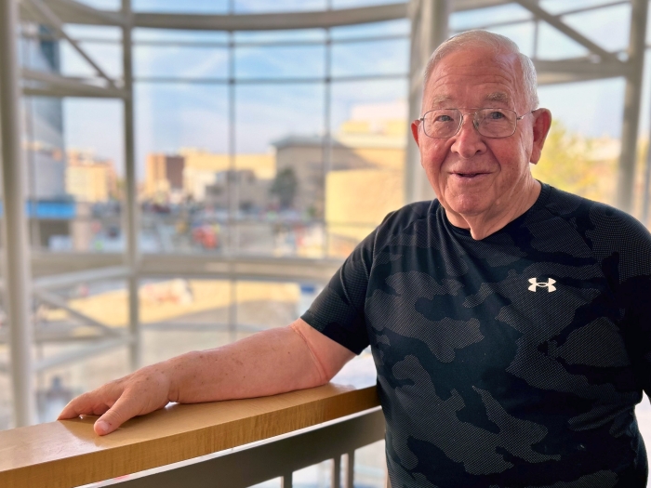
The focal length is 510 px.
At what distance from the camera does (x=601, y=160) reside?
6727mm

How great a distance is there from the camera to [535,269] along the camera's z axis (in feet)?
3.59

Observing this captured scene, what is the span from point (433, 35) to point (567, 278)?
3232 mm

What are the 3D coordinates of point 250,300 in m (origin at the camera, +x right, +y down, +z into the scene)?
(-1.32, 1.00, 8.89)

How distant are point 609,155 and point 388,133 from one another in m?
3.18

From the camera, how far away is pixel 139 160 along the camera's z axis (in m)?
8.55

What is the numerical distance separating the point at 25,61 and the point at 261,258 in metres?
4.86

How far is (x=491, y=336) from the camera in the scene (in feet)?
3.57

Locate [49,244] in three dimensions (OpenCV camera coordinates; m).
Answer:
(-4.69, 0.00, 8.60)

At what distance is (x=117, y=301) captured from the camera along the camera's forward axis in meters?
8.84

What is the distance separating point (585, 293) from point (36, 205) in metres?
9.30

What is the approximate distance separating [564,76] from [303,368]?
670cm

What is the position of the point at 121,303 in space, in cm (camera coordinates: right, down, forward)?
(-357, 104, 885)

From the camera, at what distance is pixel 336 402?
1.15 metres

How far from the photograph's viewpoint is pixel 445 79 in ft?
3.86

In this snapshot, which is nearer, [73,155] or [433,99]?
[433,99]

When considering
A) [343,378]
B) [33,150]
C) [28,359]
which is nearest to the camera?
[343,378]

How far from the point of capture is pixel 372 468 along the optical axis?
808cm

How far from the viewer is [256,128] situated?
8.52 m

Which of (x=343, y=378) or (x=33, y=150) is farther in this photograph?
(x=33, y=150)

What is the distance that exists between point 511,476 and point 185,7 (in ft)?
29.2

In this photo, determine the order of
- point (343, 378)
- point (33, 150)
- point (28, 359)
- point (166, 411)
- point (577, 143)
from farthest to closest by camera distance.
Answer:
1. point (33, 150)
2. point (577, 143)
3. point (28, 359)
4. point (343, 378)
5. point (166, 411)
